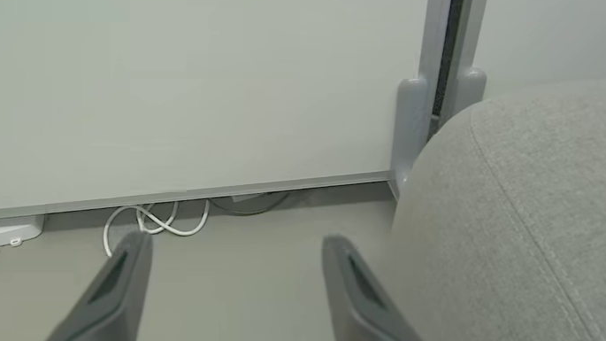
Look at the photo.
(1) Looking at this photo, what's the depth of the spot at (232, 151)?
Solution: 69.1 centimeters.
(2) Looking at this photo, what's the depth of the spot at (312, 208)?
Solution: 80.1 centimeters.
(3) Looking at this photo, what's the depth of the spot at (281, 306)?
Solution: 61.9 centimeters.
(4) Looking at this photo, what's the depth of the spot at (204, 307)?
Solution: 61.9 centimeters.
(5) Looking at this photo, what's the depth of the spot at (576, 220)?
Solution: 25.0 centimeters.
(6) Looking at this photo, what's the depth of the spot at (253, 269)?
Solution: 68.2 centimeters.
